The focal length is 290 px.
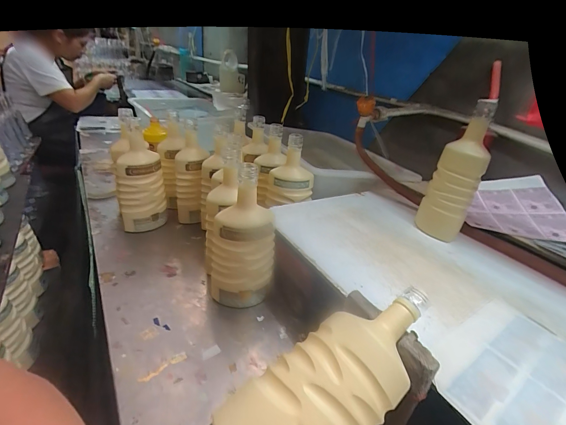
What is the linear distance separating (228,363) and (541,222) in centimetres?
68.6

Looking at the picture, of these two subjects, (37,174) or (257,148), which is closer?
(257,148)

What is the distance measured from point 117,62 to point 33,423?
1653 millimetres

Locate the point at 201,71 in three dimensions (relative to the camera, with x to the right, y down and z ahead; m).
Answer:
(-0.292, -0.507, 1.048)

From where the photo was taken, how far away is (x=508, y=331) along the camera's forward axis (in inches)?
14.71

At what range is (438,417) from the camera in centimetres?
36.0

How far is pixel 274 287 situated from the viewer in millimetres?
540

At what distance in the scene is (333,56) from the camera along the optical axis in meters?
0.840

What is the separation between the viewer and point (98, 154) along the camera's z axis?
93.6 cm

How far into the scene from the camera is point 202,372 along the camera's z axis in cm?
41.4

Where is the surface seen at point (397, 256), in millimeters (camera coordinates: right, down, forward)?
(191, 73, 486)

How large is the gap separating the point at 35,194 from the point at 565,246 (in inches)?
65.99

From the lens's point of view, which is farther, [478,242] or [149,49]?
[149,49]

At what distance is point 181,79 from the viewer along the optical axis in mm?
1247

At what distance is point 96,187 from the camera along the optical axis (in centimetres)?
81.7

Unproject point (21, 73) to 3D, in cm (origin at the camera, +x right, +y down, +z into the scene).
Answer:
(-95.0, -50.4, 106.0)

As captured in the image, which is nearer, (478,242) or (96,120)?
(478,242)

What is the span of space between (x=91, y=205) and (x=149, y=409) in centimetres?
57.0

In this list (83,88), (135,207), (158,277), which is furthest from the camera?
(83,88)

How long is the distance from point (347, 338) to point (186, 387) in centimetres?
24.7

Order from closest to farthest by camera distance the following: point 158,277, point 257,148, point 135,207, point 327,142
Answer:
point 158,277, point 135,207, point 257,148, point 327,142

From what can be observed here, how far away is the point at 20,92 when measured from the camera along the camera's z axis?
3.502 ft

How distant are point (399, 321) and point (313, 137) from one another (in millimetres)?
737
